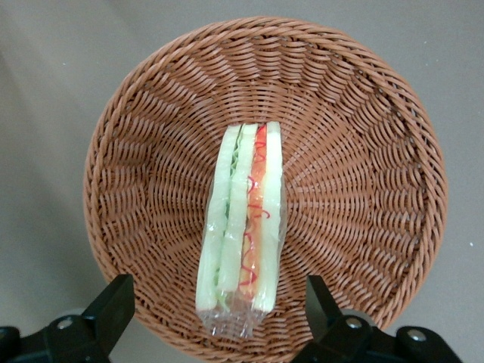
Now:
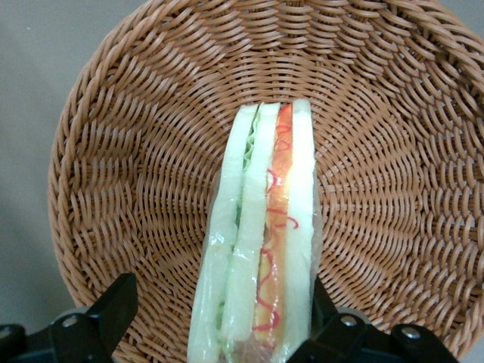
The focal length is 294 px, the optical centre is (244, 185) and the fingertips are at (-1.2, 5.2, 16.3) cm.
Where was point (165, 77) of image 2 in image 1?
[170, 103]
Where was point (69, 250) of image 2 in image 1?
[99, 236]
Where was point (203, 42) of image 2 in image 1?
[199, 77]
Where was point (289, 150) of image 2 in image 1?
[263, 162]
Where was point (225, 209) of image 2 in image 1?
[218, 206]
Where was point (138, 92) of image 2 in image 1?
[149, 116]
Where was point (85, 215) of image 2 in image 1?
[110, 210]
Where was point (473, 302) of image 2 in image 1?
[404, 277]
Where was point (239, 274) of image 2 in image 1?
[229, 249]
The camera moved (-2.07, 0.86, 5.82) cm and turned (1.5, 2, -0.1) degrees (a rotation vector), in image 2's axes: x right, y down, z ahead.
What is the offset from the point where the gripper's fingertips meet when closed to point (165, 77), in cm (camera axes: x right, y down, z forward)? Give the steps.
In image 1: (170, 103)
Lens distortion: small
With the camera's turn undone = (170, 103) rotated by (-1.5, -2, 0.1) degrees = (160, 110)
Shift in y = 110 - 77 = 33 px
Pixels from centre = 110 - 185 = -75 px
Depth = (focal length * move down - pixels from centre * move ahead) / shift = (294 * 0.86 - (-75) * 5.82) / 33 = (252.84 - (-436.5)) / 33 = 689.34 / 33 = 20.9 cm
Right of the camera = (x - centre x) * depth / focal length = (165 - 244) * 20.9 / 294 = -5.6 cm
Down from the camera = (y - centre y) * depth / focal length = (77 - 185) * 20.9 / 294 = -7.7 cm
Offset = (right, down, depth) - fingertips = (-5.6, -7.7, 20.9) - (-1.2, 5.2, 16.3) = (-4.4, -12.9, 4.6) cm
If I closed now, would that point be between the fingertips? no
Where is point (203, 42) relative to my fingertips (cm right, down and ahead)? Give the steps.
In image 1: (199, 77)
Lens distortion: small
With the camera's turn undone = (199, 77) rotated by (-1.5, -2, 0.1) degrees = (189, 85)
Shift in y = 85 - 42 = 43 px
Pixels from centre = 85 - 185 = -100 px
Depth = (focal length * move down - pixels from centre * move ahead) / shift = (294 * 0.86 - (-100) * 5.82) / 43 = (252.84 - (-582)) / 43 = 834.84 / 43 = 19.4 cm
Right of the camera = (x - centre x) * depth / focal length = (203 - 244) * 19.4 / 294 = -2.7 cm
Down from the camera = (y - centre y) * depth / focal length = (42 - 185) * 19.4 / 294 = -9.4 cm
Offset = (right, down, depth) - fingertips = (-2.7, -9.4, 19.4) - (-1.2, 5.2, 16.3) = (-1.5, -14.6, 3.1) cm
If I closed now, would that point be between the fingertips? no
